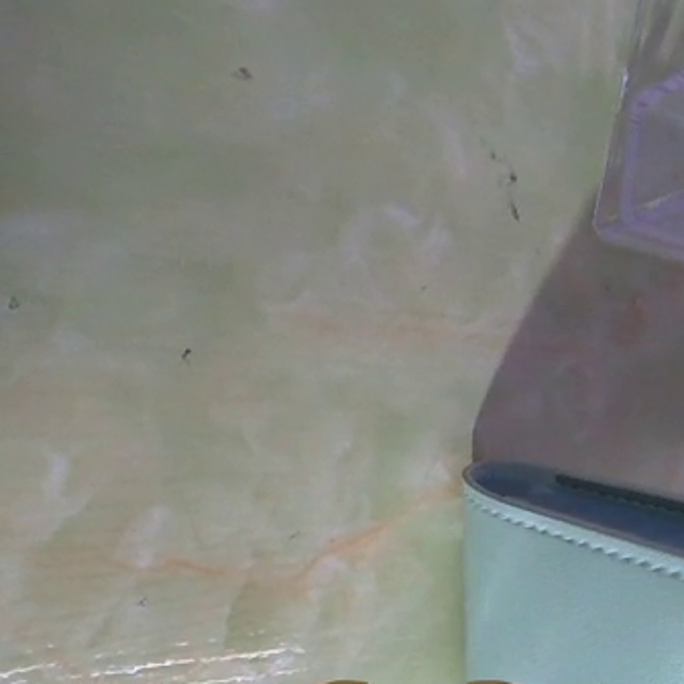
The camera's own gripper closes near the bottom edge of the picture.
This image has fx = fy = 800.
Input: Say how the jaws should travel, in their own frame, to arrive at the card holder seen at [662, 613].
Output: Right 4.6 cm, down 3.1 cm, forward 4.4 cm
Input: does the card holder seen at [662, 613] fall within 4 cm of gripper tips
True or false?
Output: False
